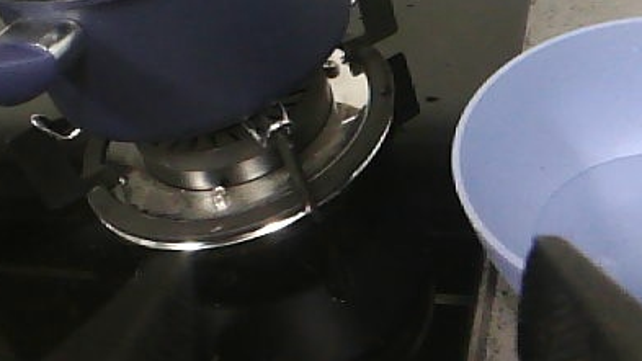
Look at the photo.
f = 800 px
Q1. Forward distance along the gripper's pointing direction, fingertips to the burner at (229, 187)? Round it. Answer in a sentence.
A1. I'd say 26 cm.

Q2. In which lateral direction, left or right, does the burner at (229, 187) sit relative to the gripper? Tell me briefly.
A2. Hmm, left.

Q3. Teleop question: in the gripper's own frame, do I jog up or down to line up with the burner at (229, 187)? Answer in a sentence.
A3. The gripper should go down.

